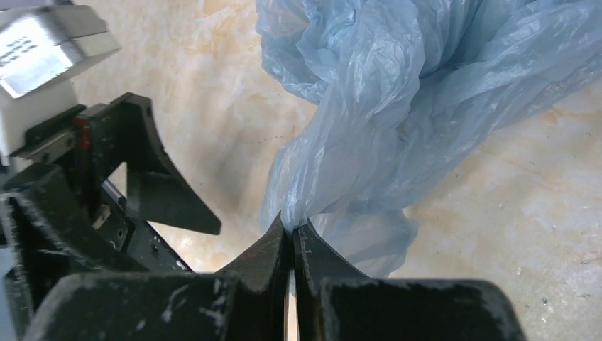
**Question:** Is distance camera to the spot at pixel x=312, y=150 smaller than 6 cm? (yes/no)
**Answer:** No

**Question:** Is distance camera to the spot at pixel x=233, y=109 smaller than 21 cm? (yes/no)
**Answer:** No

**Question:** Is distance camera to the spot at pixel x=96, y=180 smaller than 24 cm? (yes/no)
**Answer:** Yes

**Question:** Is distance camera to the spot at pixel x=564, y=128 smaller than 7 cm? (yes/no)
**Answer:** No

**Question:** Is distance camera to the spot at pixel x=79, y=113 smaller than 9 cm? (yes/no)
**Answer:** No

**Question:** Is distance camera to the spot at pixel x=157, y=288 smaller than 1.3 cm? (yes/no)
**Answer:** No

